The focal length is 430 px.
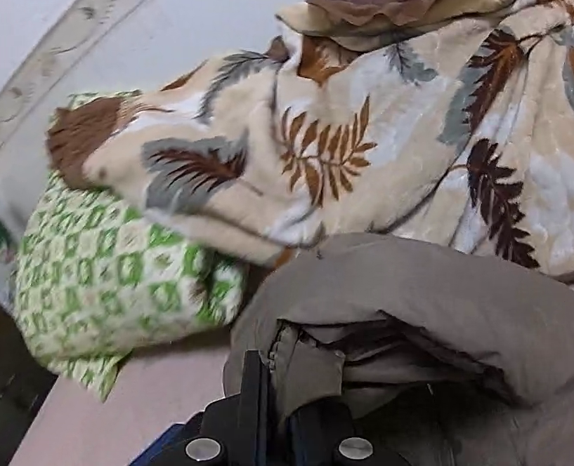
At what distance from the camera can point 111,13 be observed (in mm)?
663

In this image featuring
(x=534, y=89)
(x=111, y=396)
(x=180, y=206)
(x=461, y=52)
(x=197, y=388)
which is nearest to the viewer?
(x=534, y=89)

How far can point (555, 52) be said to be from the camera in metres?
0.34

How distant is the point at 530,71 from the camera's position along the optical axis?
1.129ft

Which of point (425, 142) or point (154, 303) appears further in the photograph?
point (154, 303)

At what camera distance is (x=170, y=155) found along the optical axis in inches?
18.57

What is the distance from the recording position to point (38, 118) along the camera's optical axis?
0.84 metres

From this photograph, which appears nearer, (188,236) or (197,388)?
(188,236)

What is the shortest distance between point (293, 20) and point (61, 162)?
1.427 ft

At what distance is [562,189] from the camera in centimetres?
33.9

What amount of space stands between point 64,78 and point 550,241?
874 mm

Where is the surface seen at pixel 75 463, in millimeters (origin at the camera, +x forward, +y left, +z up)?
(529, 318, -348)

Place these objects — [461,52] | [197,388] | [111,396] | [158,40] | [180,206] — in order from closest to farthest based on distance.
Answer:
[461,52] < [180,206] < [197,388] < [111,396] < [158,40]

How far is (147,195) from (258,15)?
35.4cm

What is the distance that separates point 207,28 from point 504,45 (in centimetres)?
47.7

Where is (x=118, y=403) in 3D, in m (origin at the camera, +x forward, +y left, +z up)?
(0.596, 0.260, -0.264)

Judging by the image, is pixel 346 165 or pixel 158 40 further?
pixel 158 40

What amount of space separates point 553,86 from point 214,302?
16.60 inches

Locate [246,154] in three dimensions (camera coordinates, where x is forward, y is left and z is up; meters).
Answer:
(0.482, 0.045, 0.089)

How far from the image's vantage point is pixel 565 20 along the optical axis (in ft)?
1.13

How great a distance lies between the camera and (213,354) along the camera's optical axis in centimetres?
57.8

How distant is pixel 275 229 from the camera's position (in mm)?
432

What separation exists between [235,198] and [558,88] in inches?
13.53
